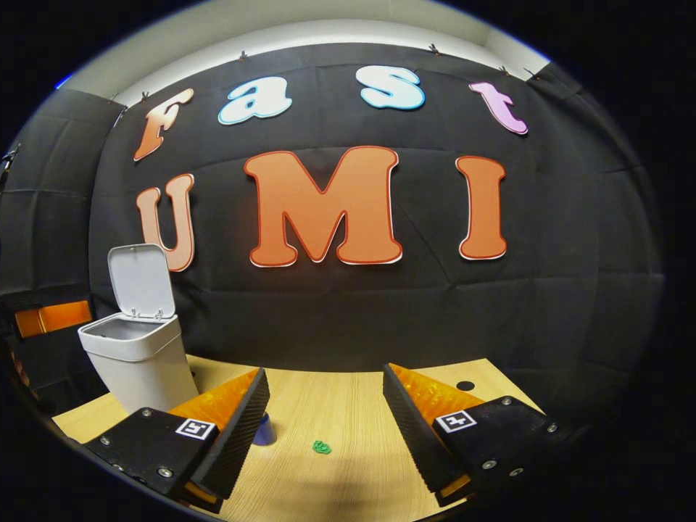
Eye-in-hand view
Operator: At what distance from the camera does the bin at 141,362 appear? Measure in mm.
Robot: 241 mm
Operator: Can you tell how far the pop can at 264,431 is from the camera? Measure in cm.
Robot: 29.7 cm
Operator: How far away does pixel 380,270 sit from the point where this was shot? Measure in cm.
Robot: 53.6 cm
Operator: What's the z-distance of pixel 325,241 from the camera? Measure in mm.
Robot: 516 mm
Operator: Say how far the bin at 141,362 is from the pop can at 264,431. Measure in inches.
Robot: 10.5 in
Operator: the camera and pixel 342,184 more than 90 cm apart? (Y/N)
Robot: N
